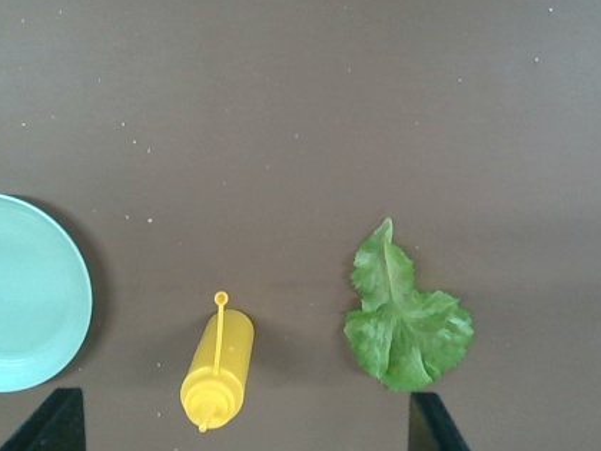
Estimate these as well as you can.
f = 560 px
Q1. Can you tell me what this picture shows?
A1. A green lettuce leaf, a yellow squeeze bottle and part of a round turquoise dish sit on a brown surface, with dark gripper tips at the bottom edge.

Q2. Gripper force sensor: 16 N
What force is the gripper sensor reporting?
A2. 16 N

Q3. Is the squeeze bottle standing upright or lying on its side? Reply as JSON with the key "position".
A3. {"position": "lying on its side"}

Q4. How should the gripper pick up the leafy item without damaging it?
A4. Gently, with a light grip

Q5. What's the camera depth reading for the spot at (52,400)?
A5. 140 mm

